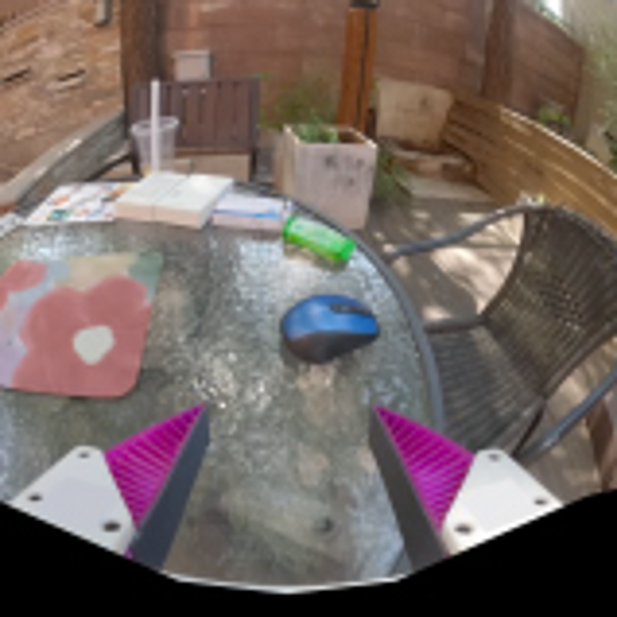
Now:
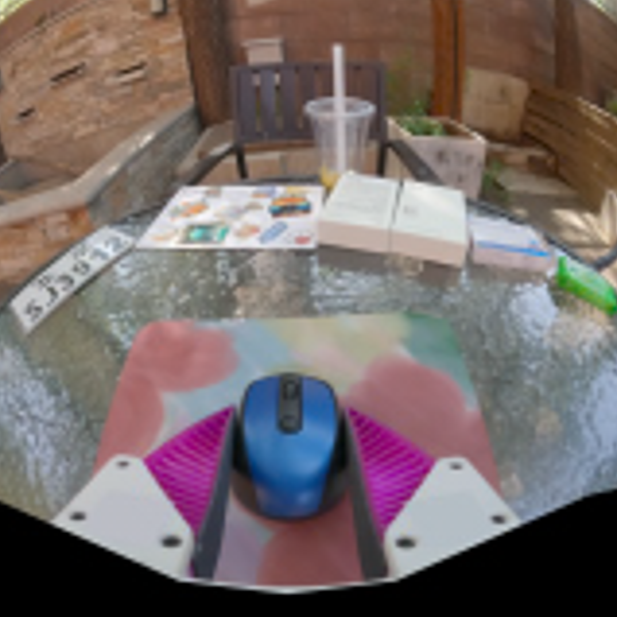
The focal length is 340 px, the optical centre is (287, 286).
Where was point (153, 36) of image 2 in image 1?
[94, 44]
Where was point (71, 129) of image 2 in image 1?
[13, 131]
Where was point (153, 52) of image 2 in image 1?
[92, 60]
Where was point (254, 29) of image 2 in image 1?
[185, 40]
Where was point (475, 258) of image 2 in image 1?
[215, 222]
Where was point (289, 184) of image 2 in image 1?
[125, 181]
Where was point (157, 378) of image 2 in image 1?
[9, 286]
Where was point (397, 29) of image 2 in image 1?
[322, 42]
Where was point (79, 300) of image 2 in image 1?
out of view
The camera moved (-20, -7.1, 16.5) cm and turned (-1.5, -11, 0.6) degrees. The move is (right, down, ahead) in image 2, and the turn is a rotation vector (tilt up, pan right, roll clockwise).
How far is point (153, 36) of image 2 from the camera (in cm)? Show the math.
Match in image 1: (94, 44)
Lens distortion: too large to triangulate
Depth ~ 214.0 cm
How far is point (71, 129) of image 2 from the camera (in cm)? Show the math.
Match in image 1: (13, 131)
Lens distortion: too large to triangulate
Depth ~ 262.8 cm
